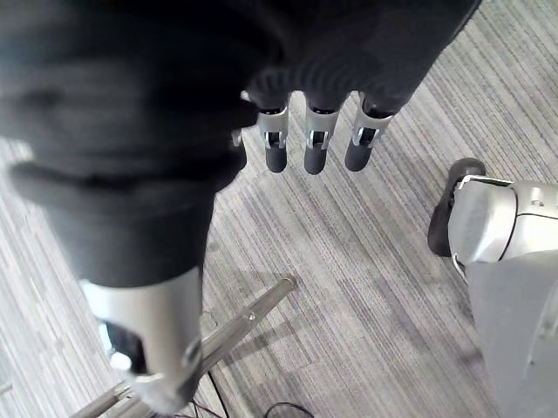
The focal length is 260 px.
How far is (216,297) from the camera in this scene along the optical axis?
708 mm

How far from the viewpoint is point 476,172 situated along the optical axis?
45.5cm

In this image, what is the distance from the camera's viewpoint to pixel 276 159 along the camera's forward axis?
184mm

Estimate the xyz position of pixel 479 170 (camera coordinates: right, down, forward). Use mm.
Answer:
(364, -88, 462)

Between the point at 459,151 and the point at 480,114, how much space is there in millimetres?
73

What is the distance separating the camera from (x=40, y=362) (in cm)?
104.7

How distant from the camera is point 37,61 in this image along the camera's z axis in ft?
0.127

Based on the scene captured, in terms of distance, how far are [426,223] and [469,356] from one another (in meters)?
0.284

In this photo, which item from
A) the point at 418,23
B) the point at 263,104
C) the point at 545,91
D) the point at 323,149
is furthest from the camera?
the point at 545,91

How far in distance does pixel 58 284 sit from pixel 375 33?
1.234 m

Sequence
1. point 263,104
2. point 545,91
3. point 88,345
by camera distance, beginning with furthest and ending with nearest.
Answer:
point 88,345, point 545,91, point 263,104

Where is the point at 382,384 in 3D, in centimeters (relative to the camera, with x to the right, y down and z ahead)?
(24.6, 36.9, 59.1)

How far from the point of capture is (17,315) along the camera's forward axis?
1065 millimetres

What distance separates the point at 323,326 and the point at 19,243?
1176mm

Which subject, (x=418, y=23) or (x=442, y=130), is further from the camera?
(x=442, y=130)

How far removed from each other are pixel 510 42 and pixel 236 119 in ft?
2.127

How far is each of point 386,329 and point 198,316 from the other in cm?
60.0

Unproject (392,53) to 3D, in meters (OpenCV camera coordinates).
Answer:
(0.032, -0.045, 0.071)

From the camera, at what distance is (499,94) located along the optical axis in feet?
1.532

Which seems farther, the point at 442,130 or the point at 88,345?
the point at 88,345

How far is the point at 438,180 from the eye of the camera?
0.515 meters

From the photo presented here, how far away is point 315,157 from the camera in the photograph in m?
0.187

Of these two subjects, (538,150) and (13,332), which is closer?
(538,150)
